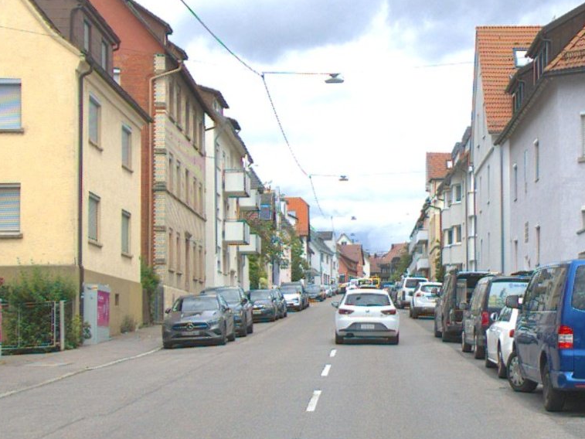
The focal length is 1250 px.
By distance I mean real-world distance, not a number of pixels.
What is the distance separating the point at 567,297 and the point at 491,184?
45.9 meters

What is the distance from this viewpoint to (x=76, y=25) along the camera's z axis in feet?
131

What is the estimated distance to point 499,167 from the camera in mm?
59625

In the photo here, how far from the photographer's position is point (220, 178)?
73.6m

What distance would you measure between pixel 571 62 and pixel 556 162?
127 inches

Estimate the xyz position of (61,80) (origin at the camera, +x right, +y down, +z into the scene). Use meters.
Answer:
(-6.67, -3.82, 37.21)

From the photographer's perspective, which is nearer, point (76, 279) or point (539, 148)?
point (76, 279)

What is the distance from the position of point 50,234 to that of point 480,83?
114 ft

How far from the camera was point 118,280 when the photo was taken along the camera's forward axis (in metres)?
42.4

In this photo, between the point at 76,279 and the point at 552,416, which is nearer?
the point at 552,416

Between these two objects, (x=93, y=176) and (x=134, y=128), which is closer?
(x=93, y=176)

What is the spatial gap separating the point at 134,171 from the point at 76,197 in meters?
8.99

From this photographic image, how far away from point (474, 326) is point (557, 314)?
13.7m

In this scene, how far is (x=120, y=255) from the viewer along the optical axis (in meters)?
43.1

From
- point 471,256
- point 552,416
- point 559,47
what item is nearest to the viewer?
point 552,416

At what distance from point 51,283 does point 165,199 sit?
1760 centimetres

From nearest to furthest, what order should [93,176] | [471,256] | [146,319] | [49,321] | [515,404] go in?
[515,404] → [49,321] → [93,176] → [146,319] → [471,256]

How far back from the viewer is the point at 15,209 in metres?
37.1

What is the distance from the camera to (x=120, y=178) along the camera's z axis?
43.3 metres

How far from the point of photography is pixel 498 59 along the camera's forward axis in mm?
63872

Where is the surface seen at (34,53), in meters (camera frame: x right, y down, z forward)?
(-7.44, -4.57, 37.34)

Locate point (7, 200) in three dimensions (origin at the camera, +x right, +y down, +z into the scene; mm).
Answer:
(-8225, -496, 37078)

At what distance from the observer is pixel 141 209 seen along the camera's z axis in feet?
154
